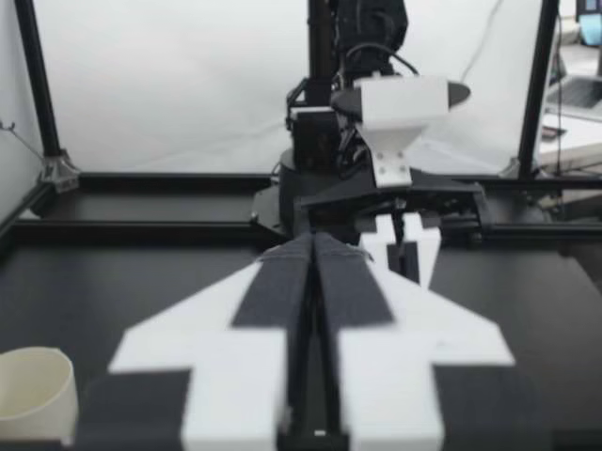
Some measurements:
> Distance of pixel (585, 132) from the lens, in centimetres? Just the number.
107.4
> Which of these is closer to the viewer: pixel (542, 81) or pixel (1, 337)?
pixel (1, 337)
> So how far away from us is pixel (530, 340) in this picture, in centimetres? Just the number.
57.8
> Depth check: is pixel (527, 66) in front of pixel (36, 256) from the camera's point of view? (Y/N)
N.
> distance from camera to pixel (320, 149), in centimetres? Just the number.
68.9
